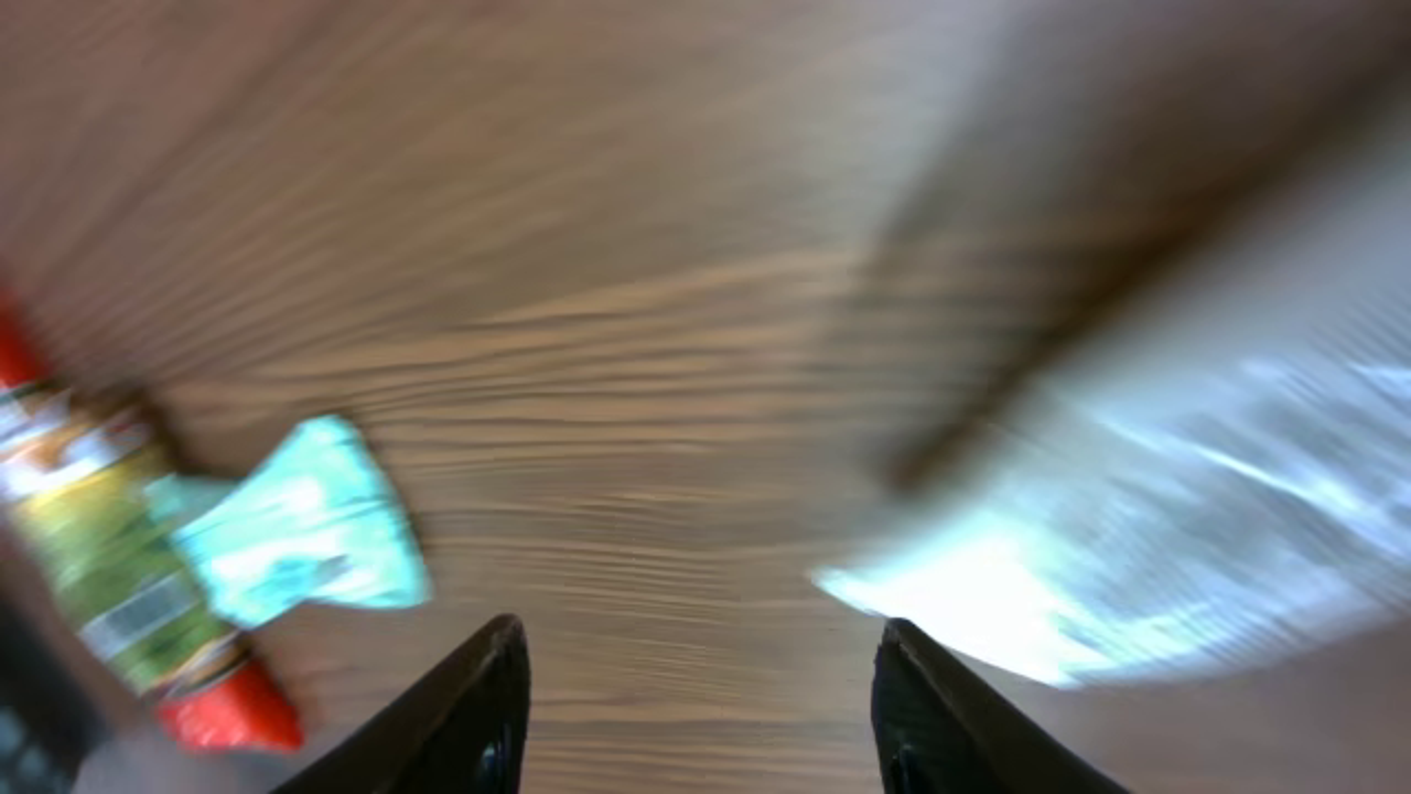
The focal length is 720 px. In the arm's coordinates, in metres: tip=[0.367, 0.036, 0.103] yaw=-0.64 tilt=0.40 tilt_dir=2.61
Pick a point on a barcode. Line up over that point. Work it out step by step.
Barcode: at (164, 598)
Spot straight below the gripper: (868, 350)
Error right in the picture ≈ -0.315 m
Error up in the picture ≈ -0.170 m
Picture right, in the arm's axes = (cos(yaw), sin(yaw)) = (cos(-0.64), sin(-0.64)) = (0.802, -0.597)
Picture up, in the arm's axes = (-sin(yaw), cos(yaw)) = (0.597, 0.802)
Move = error right × picture right + error up × picture up = -0.315 × (0.802, -0.597) + (-0.170) × (0.597, 0.802) = (-0.354, 0.052) m
New position = tip + move = (0.367, 0.036) + (-0.354, 0.052) = (0.013, 0.088) m
Distance to move = √((-0.354)² + 0.052²) = 0.358 m
Lined up to begin with (within 0.02 m)? 0.358 ≥ 0.02, so no
